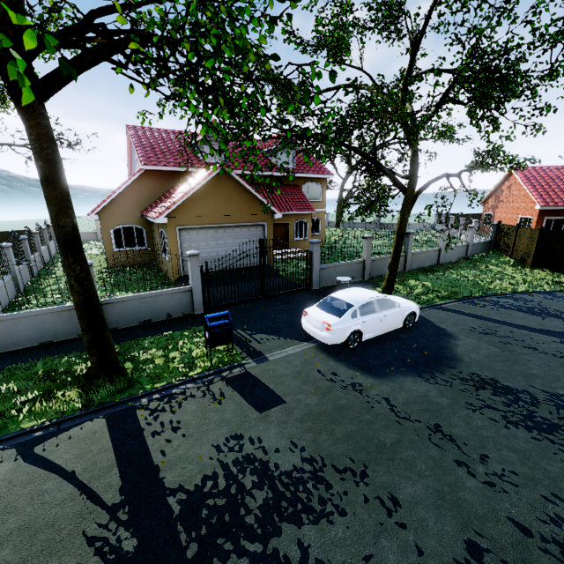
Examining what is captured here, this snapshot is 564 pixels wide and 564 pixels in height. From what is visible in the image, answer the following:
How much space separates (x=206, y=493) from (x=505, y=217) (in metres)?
32.8

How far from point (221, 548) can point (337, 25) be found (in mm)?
14621

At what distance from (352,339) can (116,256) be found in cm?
1655

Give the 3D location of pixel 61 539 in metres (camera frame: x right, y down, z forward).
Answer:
(-3.02, 3.53, 3.86)

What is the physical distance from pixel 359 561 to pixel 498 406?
15.6 ft

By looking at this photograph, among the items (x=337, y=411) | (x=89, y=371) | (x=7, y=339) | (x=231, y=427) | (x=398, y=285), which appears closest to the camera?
(x=231, y=427)

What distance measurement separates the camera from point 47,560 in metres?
3.64

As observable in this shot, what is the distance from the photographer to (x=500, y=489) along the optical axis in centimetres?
450

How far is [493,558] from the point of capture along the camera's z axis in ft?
12.0

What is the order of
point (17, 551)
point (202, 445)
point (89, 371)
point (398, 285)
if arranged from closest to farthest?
point (17, 551) → point (202, 445) → point (89, 371) → point (398, 285)

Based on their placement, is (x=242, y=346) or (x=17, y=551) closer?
(x=17, y=551)

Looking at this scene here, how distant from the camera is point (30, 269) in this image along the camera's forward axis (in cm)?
1592

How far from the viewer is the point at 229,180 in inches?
592

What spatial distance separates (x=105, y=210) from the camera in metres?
17.5

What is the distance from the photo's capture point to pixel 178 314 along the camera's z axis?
1095 centimetres

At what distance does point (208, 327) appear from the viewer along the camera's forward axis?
24.4ft

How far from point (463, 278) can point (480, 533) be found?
14707mm

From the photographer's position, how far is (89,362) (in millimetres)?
7734

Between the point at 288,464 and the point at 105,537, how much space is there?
2.77m

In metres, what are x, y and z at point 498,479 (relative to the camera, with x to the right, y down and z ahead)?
(3.57, 3.27, 4.66)

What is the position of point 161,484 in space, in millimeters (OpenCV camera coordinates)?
(-1965, 3303, 4605)

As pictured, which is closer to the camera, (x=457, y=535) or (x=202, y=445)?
(x=457, y=535)

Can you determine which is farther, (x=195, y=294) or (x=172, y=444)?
(x=195, y=294)
